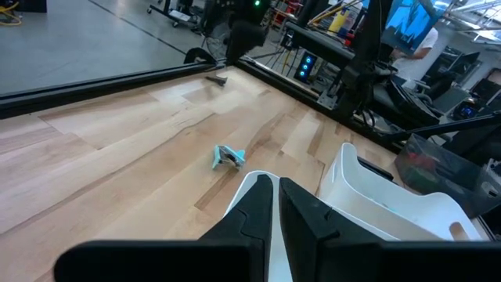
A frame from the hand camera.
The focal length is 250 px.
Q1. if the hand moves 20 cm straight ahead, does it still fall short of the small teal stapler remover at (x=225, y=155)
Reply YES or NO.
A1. YES

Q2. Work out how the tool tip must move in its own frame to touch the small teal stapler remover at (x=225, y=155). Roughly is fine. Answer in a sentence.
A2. Move 5 cm to the left, 9 cm down and 25 cm forward.

